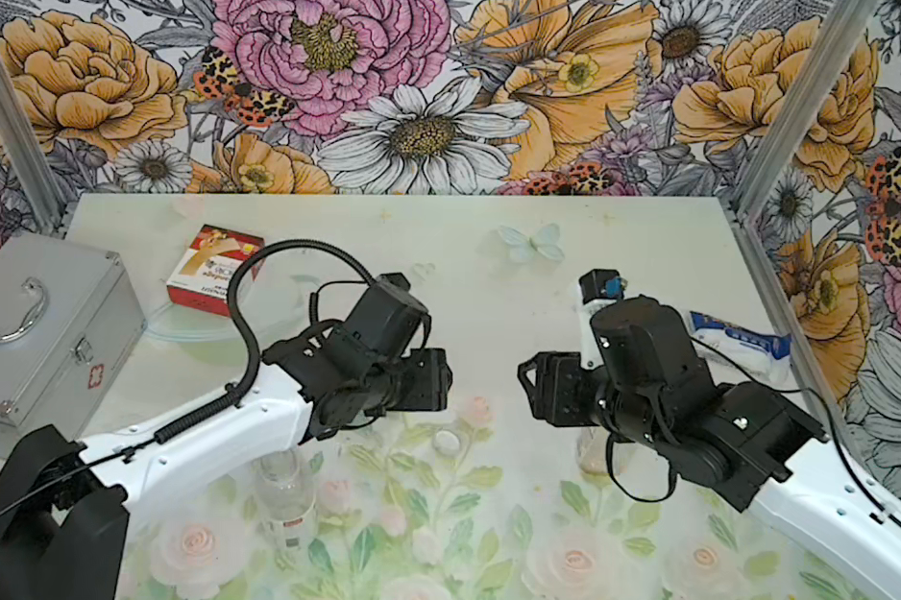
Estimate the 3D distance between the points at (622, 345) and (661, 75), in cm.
66.5
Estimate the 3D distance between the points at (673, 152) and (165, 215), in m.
0.85
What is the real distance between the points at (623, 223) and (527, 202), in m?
0.16
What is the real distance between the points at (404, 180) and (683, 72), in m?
0.46
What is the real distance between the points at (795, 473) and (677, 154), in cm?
82.1
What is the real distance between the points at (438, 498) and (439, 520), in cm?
2.7
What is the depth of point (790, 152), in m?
1.16
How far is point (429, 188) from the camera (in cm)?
126.6
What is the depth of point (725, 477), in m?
0.52
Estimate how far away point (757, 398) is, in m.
0.53
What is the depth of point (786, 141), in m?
1.16
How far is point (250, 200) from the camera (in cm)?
126.5
